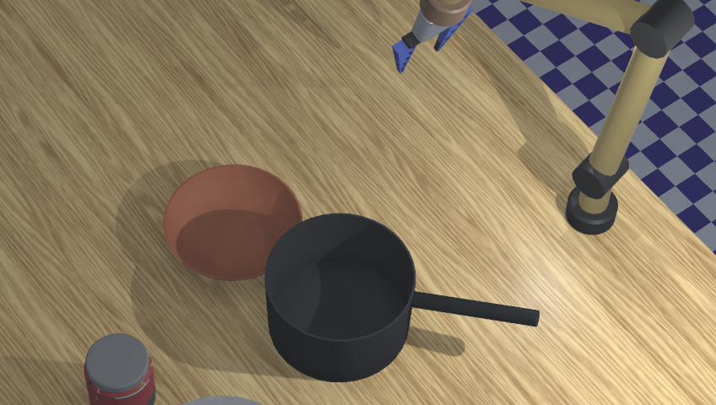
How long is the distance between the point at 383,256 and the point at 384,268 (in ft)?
0.092

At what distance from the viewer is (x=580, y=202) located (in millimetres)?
2592

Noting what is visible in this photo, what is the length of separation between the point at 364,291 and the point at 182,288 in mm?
251

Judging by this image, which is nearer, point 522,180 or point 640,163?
point 522,180

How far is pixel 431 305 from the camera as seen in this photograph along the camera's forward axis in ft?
7.891

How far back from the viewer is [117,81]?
2.744 metres

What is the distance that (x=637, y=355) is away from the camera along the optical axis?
8.214 feet

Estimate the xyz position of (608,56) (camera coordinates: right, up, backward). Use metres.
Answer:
(0.502, 0.294, -3.690)

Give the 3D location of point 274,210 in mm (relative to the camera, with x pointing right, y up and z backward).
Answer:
(-118, -11, -2606)

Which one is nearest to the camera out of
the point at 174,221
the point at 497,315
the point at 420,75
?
the point at 497,315

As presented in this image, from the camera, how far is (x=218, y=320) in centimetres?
251.7

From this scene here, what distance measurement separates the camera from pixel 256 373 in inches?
97.32

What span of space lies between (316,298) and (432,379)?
0.656 ft

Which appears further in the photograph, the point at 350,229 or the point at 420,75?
the point at 420,75

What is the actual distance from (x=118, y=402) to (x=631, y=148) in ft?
4.936

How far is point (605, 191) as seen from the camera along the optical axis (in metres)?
2.516

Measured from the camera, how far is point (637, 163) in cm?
354.3
